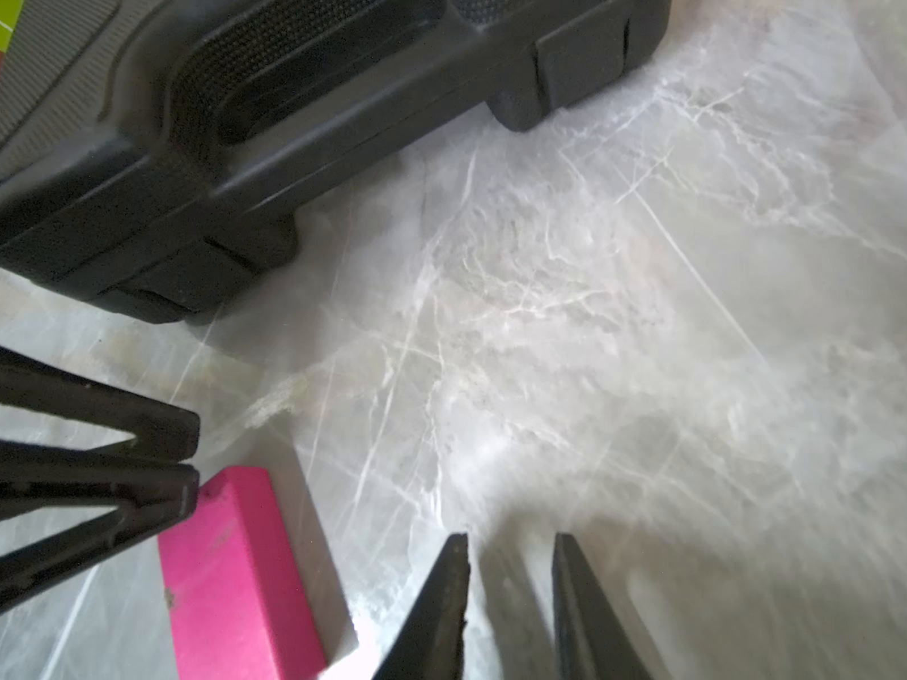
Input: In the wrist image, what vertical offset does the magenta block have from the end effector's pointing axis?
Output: Approximately 1.6 centimetres down.
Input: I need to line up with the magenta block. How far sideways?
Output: Best guess: 7.4 centimetres left.
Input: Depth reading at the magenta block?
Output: The magenta block sits about 10.2 centimetres away.
